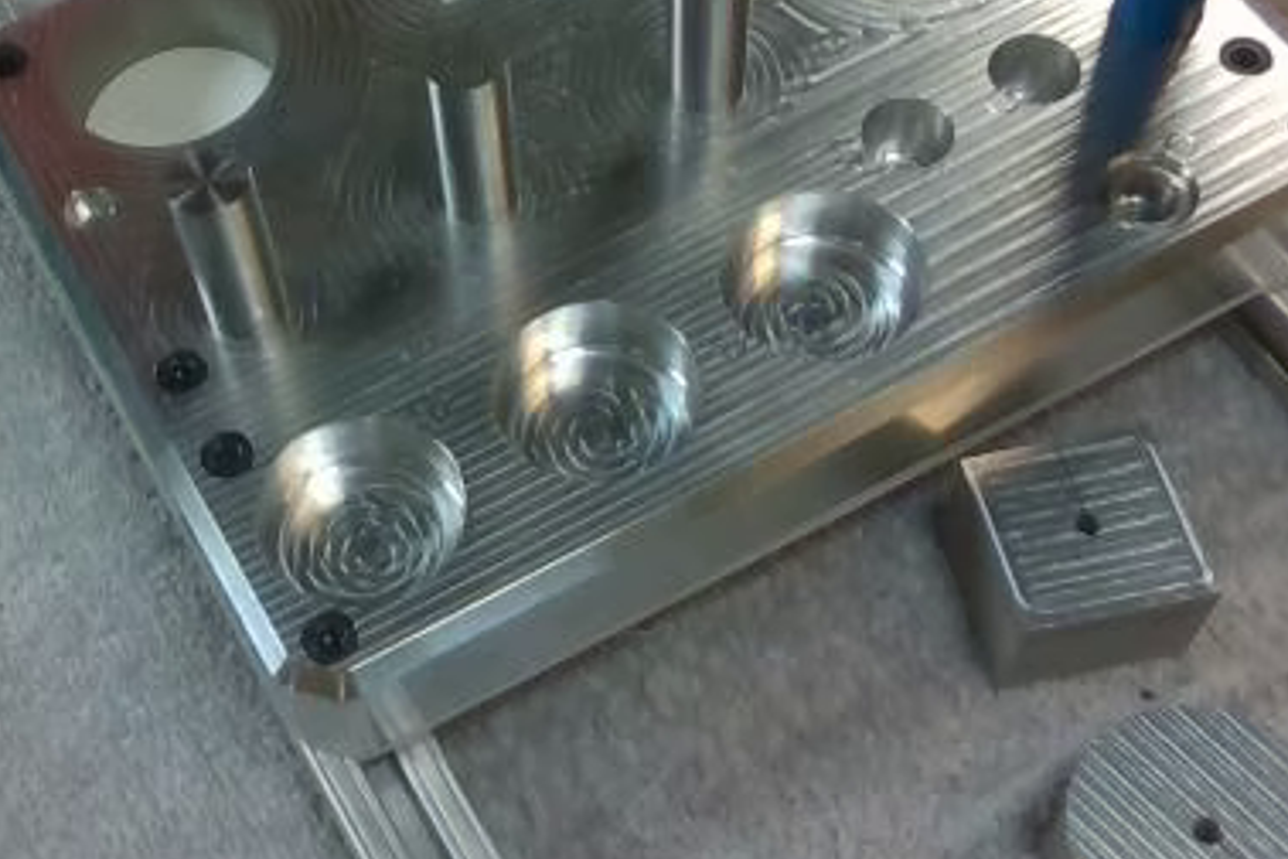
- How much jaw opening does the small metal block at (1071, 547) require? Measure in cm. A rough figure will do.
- About 5cm across.
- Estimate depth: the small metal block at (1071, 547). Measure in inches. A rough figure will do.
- Looks like 16in.
